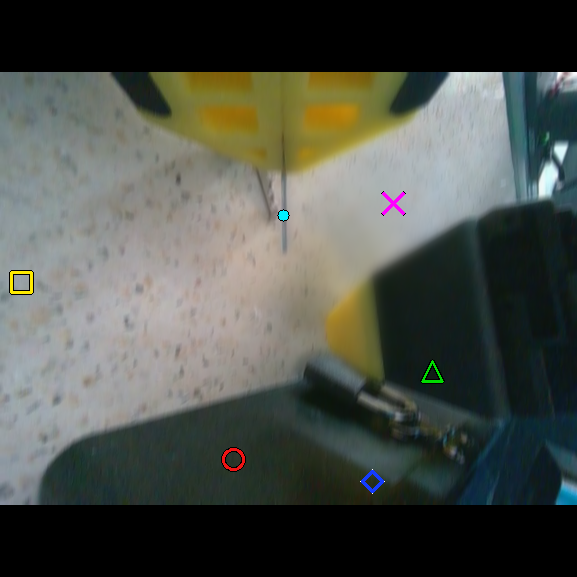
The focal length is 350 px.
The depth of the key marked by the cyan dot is 14.1cm.
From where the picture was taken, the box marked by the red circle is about 10.8cm away.
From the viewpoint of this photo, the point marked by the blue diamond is 10.5cm away.
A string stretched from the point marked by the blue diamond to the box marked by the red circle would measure 4.2cm.
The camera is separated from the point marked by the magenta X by 21.3cm.
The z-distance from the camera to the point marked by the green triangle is 10.7cm.
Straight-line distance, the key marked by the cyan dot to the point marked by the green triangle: 7.8cm.
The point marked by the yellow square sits 8.4cm from the camera.
